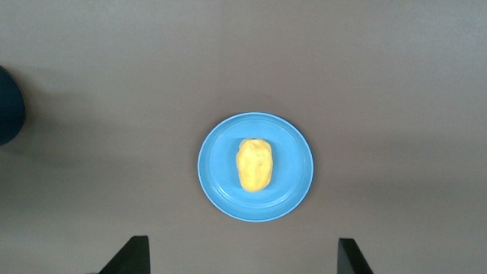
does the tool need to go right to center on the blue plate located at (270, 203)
yes
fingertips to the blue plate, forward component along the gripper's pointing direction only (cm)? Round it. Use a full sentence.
The axial distance from the jaws to the blue plate is 40 cm.
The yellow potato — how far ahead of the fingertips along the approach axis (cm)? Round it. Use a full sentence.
Counting only the direction the gripper points, the yellow potato is ahead of the jaw tips by 35 cm.
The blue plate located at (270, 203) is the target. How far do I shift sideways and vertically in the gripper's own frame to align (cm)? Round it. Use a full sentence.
The alignment correction needed for the blue plate located at (270, 203) in the gripper's own frame is 2 cm right and 12 cm down.
